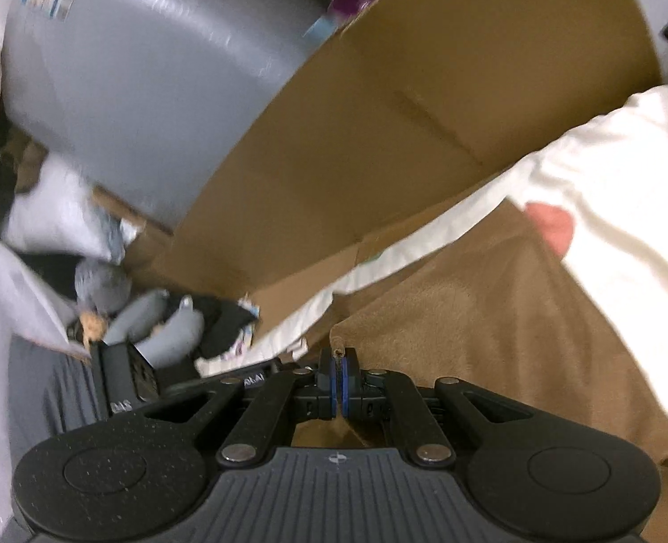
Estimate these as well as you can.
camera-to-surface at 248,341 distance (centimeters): 59.1
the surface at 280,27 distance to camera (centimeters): 37.7
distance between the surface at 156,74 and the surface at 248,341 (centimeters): 47.9
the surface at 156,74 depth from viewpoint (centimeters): 36.5
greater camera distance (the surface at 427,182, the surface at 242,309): surface at 242,309
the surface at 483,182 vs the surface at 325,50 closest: surface at 325,50
